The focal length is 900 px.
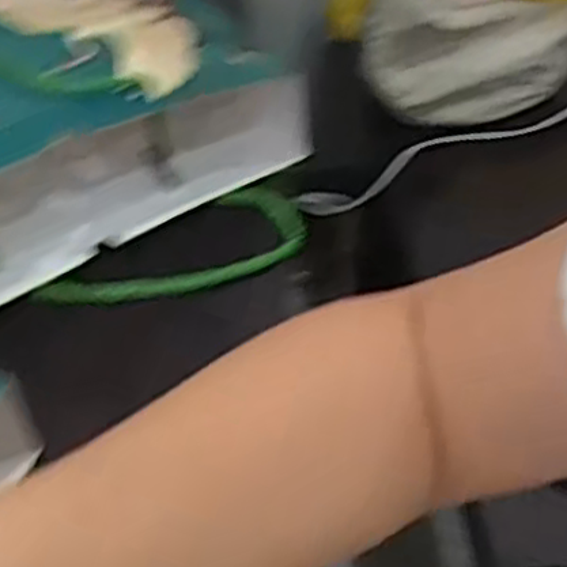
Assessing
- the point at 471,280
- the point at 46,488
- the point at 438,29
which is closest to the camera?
the point at 46,488

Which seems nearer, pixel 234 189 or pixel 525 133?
pixel 234 189

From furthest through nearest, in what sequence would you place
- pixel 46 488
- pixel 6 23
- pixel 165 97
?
1. pixel 6 23
2. pixel 165 97
3. pixel 46 488

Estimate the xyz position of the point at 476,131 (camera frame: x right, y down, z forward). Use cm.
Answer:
(21.3, -16.9, 100.2)

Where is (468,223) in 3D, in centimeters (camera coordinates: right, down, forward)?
(24.2, -7.9, 119.3)

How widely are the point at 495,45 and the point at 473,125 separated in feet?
0.309

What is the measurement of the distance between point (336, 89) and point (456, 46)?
13.2cm

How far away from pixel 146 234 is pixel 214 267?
4.2cm

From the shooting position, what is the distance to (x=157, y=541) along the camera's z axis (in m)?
0.248

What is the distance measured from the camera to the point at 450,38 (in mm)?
927

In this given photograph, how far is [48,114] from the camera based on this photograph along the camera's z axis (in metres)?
0.391

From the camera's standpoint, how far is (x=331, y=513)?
0.992 ft

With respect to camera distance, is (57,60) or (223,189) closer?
(57,60)

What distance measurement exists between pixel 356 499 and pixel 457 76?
725 mm

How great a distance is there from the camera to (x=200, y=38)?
447mm

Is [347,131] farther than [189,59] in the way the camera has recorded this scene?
Yes

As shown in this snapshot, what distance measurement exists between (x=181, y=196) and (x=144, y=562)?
0.252 m

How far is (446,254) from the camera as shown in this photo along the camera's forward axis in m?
1.274

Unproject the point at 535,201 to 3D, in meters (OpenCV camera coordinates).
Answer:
(0.311, -0.102, 1.130)

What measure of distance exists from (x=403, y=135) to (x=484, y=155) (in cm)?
9.3

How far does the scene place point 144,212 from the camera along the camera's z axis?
456mm

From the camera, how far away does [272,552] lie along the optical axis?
11.32 inches

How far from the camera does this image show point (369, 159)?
1.040m
